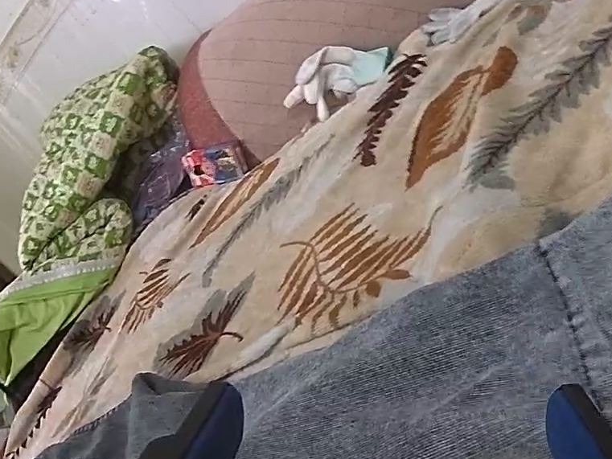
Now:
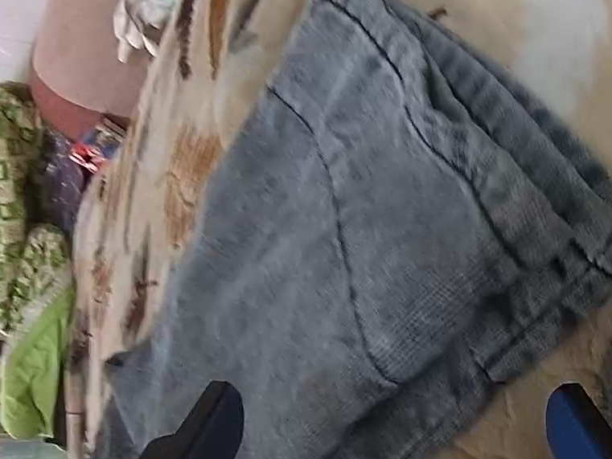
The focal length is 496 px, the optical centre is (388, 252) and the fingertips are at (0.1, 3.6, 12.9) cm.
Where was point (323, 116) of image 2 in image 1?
[592, 307]
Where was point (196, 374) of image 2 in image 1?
out of view
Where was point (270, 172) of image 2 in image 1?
[495, 324]
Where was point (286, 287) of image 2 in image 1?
[510, 450]
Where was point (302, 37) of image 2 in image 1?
[599, 223]
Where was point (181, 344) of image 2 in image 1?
[288, 430]
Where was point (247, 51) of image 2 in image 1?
[501, 192]
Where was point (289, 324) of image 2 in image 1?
out of view
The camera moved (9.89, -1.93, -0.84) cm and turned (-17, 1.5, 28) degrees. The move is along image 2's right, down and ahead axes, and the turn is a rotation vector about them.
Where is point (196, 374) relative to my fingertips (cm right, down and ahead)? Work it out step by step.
Match in image 1: out of view, so can't triangulate
Depth ≈ 27.2 cm
Right of the camera ≈ -11.4 cm
Down from the camera ≈ 7.3 cm
From the fingertips = (right, down, depth) - fingertips = (-11.4, 7.3, 27.2) - (0.1, 3.6, 12.9) = (-11.5, 3.7, 14.3) cm
Between the fingers? no
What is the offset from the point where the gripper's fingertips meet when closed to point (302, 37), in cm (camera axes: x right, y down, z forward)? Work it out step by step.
Match in image 1: (599, 223)
Lens distortion: too large to triangulate
Depth ≈ 20.9 cm
Right of the camera ≈ -3.9 cm
Down from the camera ≈ -9.8 cm
From the fingertips = (right, down, depth) - fingertips = (-3.9, -9.8, 20.9) - (0.1, 3.6, 12.9) = (-4.0, -13.4, 8.0) cm
Between the fingers? no
